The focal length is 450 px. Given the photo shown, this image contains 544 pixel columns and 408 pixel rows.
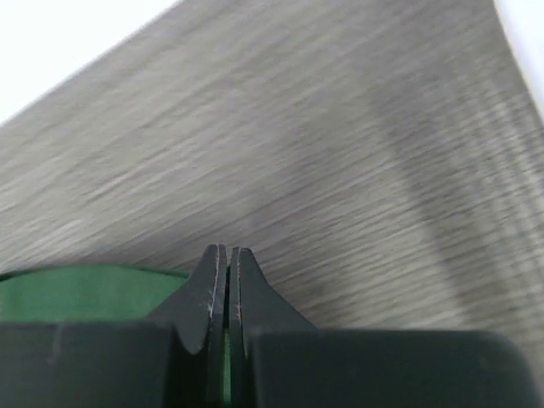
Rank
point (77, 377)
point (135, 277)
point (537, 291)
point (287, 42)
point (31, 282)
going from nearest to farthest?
point (77, 377)
point (537, 291)
point (287, 42)
point (135, 277)
point (31, 282)

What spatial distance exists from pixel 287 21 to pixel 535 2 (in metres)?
0.083

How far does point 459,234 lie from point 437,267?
0.014 m

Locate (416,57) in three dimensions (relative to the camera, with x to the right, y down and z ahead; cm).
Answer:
(5.1, -5.2, 16.4)

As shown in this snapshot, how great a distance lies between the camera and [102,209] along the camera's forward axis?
211 millimetres

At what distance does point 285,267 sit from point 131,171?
0.274ft

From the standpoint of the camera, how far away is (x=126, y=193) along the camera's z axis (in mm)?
206

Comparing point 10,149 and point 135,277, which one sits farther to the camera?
point 10,149

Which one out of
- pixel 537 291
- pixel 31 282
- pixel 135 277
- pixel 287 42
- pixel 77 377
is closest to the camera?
pixel 77 377

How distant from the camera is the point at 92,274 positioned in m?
0.214

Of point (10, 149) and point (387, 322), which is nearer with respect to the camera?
point (387, 322)

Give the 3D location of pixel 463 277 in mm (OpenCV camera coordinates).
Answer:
(67, 26, 164)

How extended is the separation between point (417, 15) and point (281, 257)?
0.338 ft

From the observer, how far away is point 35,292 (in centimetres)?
22.6

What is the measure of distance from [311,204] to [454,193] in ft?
0.168

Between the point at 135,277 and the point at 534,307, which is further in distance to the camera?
the point at 135,277

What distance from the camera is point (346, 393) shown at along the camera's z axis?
0.106 feet

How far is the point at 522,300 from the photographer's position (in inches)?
6.26

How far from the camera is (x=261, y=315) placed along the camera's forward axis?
8.7cm

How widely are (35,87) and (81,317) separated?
0.118m

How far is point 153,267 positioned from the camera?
0.672 feet

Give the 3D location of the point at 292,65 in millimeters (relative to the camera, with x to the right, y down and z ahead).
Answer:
(8, -55, 178)

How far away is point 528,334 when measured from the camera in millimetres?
159
